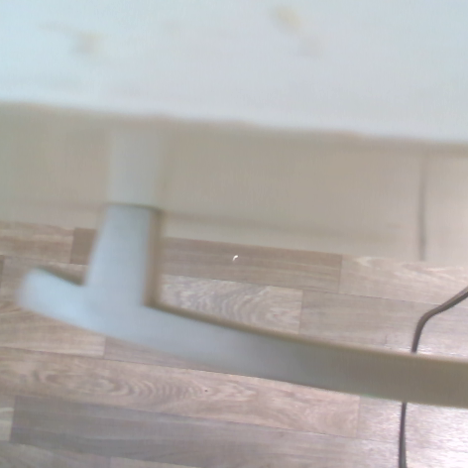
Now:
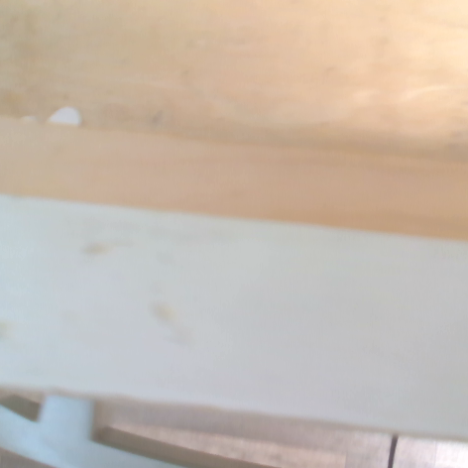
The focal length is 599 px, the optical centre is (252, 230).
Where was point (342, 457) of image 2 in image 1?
[356, 396]
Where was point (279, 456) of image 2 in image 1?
[293, 396]
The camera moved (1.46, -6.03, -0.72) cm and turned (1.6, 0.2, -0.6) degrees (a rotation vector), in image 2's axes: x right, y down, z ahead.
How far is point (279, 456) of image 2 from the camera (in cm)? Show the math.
Match in image 1: (293, 396)
Lens distortion: small
Corrected for the turn = (293, 396) rotated by (-1.6, -0.2, 0.6) degrees = (289, 415)
Shift in y = 415 − 456 = -41 px
Pixels from centre = 415 − 230 = 185 px
Depth = (focal length × move down − pixels from centre × move ahead) / shift = (599 × (-6.03) − 185 × (-0.72)) / (-41) = (-3611.97 − (-133.2)) / (-41) = -3478.77 / (-41) = 84.8 cm
